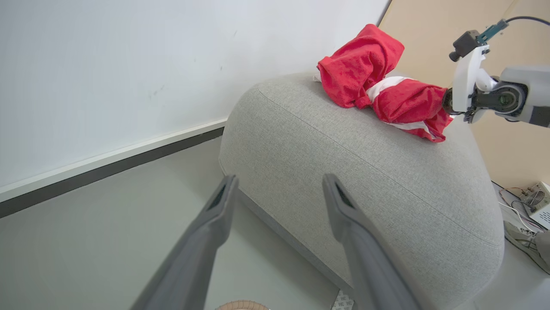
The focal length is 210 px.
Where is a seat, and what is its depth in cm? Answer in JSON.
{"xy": [365, 172], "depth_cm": 33.4}
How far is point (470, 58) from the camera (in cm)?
29.2
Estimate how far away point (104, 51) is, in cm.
37.2
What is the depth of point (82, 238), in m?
0.411
